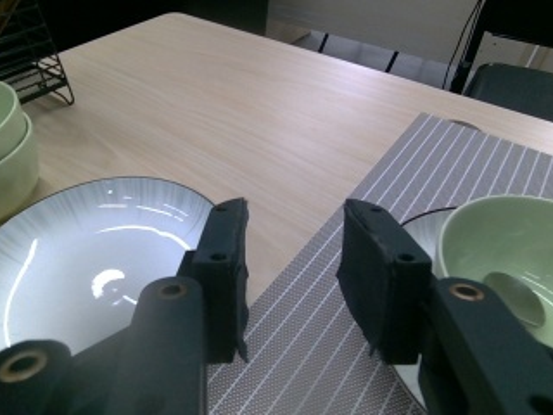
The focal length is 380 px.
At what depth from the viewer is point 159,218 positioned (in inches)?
11.44

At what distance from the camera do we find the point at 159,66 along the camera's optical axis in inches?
20.63

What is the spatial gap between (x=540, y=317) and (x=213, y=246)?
23.8cm

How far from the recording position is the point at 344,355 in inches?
9.39

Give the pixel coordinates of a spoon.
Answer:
[512, 294]

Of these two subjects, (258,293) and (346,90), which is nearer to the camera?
(258,293)

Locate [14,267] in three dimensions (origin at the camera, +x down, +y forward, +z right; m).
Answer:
(0.042, 0.254, -0.183)

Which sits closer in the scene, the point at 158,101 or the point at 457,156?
the point at 457,156

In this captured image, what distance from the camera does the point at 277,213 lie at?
326 millimetres

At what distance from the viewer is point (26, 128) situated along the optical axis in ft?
0.991

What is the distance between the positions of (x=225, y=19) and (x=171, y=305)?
5.238 feet

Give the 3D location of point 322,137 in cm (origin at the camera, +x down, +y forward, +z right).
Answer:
(-7.5, 40.6, 4.9)

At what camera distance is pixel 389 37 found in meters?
1.523

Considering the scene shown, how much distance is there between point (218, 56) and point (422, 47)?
119.2 cm

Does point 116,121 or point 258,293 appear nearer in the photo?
point 258,293

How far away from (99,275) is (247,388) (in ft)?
0.425

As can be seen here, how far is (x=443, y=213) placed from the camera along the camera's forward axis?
11.33 inches

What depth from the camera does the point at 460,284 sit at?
7.2 cm
